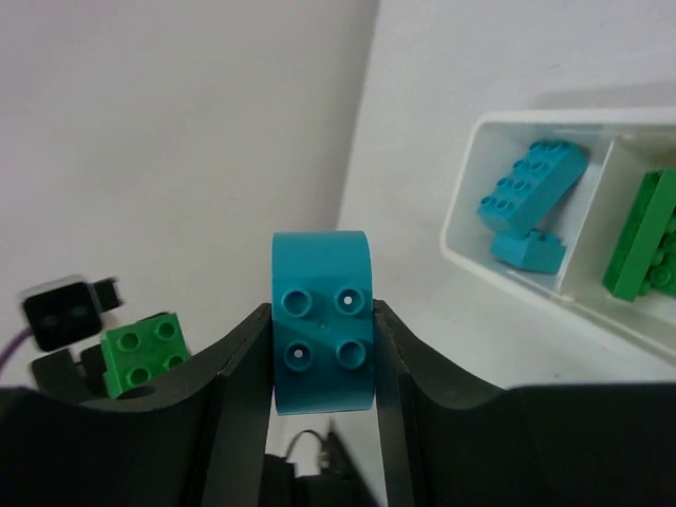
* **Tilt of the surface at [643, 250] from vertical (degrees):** 60
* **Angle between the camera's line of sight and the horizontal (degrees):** 20
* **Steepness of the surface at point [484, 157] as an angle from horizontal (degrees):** 78
